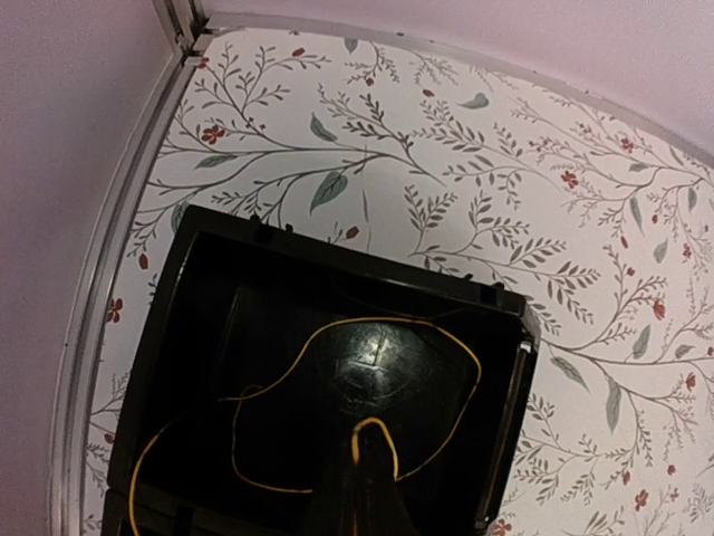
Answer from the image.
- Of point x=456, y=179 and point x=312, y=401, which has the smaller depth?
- Point x=312, y=401
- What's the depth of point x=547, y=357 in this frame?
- Approx. 216mm
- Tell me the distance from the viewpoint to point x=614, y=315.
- Approx. 227mm
